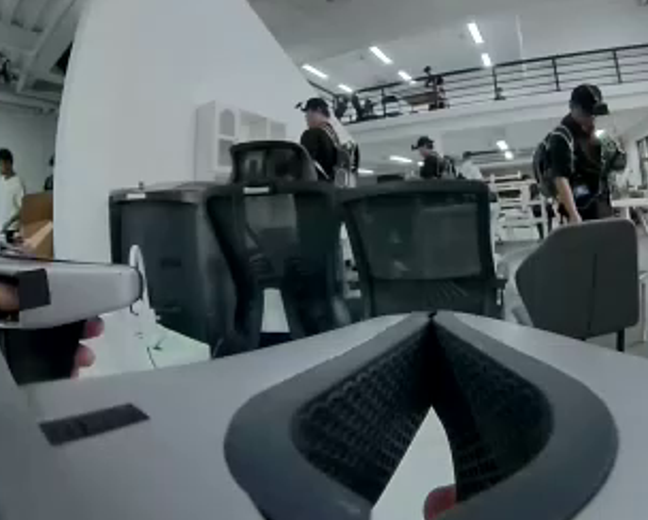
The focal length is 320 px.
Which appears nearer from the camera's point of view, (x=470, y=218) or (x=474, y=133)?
(x=470, y=218)

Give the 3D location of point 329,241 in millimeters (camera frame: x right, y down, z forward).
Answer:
(17, -61, 1161)

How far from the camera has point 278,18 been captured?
5653mm

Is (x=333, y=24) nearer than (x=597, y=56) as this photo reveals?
No

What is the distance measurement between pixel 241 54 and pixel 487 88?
13.821 feet

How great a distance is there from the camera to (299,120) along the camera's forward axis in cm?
362.8

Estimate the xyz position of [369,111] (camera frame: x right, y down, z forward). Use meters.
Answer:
(0.790, -2.875, 5.958)

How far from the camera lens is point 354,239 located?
1.094m

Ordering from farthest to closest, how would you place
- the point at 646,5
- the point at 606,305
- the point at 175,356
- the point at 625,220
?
1. the point at 646,5
2. the point at 175,356
3. the point at 606,305
4. the point at 625,220

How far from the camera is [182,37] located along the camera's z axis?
7.868 feet

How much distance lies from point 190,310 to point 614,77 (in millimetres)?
6306

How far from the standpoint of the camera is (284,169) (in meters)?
1.091

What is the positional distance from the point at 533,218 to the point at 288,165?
4.820 meters

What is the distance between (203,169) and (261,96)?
102.8cm

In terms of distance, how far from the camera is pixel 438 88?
16.674 feet

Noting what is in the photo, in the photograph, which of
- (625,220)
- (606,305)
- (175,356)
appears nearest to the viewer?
(625,220)

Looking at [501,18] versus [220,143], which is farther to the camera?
[501,18]

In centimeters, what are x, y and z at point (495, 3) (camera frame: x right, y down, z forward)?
(266.6, -425.5, 374.2)

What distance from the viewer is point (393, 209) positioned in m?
0.950

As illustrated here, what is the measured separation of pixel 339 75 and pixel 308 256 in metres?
6.146

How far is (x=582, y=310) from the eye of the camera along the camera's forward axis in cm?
83.0

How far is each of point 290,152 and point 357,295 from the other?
567 mm

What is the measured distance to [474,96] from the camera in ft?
15.781
